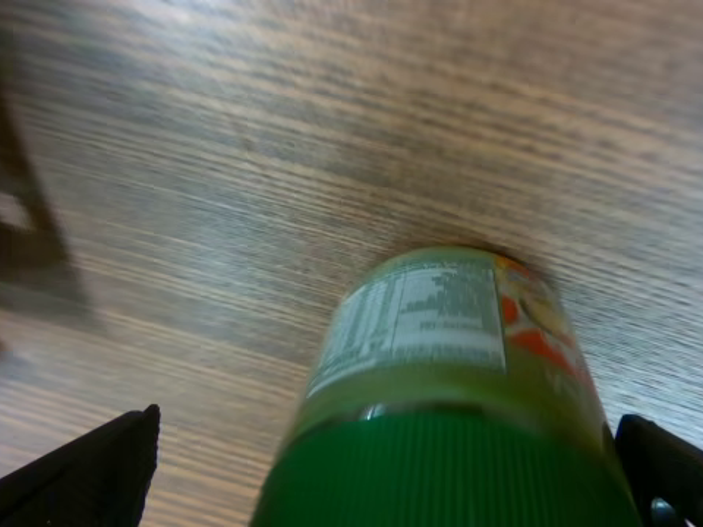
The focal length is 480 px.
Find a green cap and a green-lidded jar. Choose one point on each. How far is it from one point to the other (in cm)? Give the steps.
Green cap: pixel (415, 469), depth ≈ 6.6 cm
Green-lidded jar: pixel (448, 434), depth ≈ 7.0 cm
Gap in the image plane ≈ 0.6 cm
Depth gap = 7.0 - 6.6 = 0.4 cm
Total distance = √(gap in the image plane² + depth gap²) = √(0.6² + 0.4²) = 0.7 cm
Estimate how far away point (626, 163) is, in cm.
10.9
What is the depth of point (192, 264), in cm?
14.1
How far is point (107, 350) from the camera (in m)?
0.163
